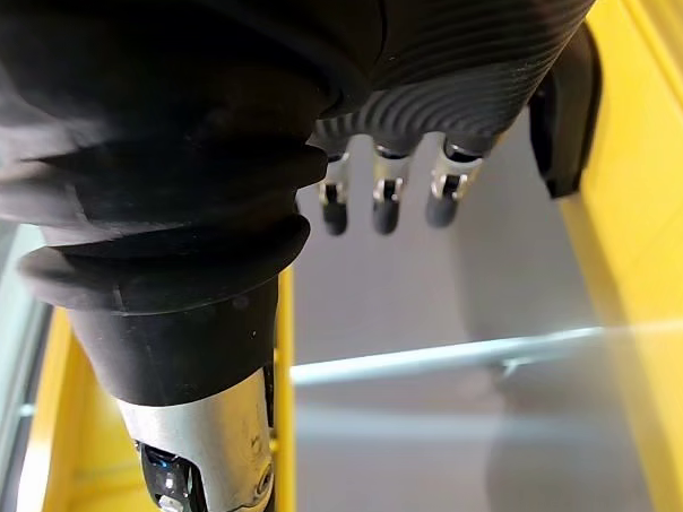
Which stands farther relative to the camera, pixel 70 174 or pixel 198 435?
pixel 198 435

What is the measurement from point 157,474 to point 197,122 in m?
0.086

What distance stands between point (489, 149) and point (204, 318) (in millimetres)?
110

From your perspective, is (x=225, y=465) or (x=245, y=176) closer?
(x=245, y=176)

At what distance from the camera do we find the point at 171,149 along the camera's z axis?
0.169 feet

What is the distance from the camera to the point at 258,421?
8.7 cm

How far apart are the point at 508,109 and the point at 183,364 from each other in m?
0.101

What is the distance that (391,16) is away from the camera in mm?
66

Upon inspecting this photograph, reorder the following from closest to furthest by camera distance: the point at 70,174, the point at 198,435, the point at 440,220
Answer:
1. the point at 70,174
2. the point at 198,435
3. the point at 440,220

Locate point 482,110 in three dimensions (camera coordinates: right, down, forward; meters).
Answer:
(0.037, -0.038, 0.092)

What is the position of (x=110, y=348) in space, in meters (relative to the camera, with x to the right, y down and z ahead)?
(-0.045, 0.018, 0.066)

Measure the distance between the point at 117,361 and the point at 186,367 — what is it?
0.013 m

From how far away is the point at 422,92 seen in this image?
3.36 inches

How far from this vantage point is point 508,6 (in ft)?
0.233

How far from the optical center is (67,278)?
0.178 ft

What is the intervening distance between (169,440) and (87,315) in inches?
1.50

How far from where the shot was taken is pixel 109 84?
0.139 feet

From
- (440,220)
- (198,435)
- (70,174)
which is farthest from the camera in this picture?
(440,220)

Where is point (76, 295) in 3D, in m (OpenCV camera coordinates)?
(-0.043, 0.006, 0.055)

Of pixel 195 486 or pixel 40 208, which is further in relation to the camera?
pixel 195 486

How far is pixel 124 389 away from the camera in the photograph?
0.071 metres

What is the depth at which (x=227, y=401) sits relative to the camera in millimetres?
77
